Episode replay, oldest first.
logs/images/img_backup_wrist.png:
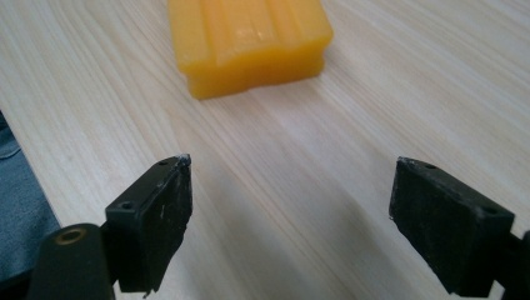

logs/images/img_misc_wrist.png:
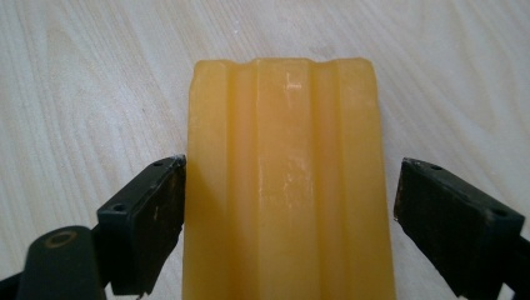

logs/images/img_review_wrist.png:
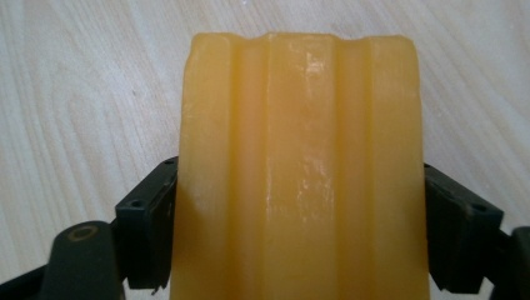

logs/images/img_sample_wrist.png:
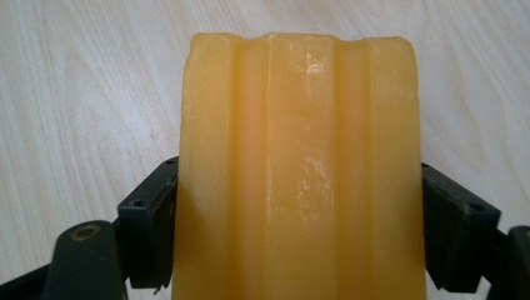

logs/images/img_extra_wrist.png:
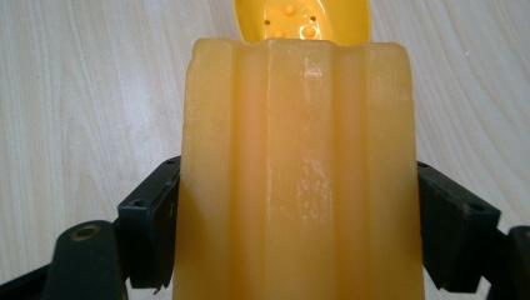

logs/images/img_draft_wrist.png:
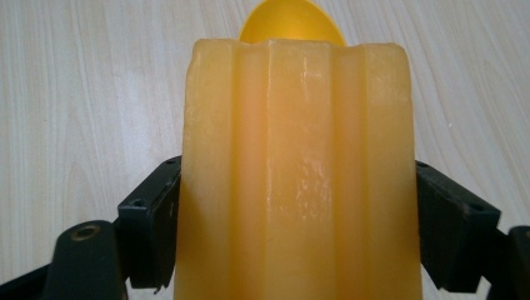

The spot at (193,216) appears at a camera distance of 2.9 inches.
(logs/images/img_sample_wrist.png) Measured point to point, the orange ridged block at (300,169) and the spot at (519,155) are 5.3 inches apart.
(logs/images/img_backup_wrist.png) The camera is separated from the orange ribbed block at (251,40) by 4.7 inches.
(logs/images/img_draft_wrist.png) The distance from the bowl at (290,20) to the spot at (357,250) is 6.2 inches.
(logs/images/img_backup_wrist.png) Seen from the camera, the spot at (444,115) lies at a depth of 5.6 inches.
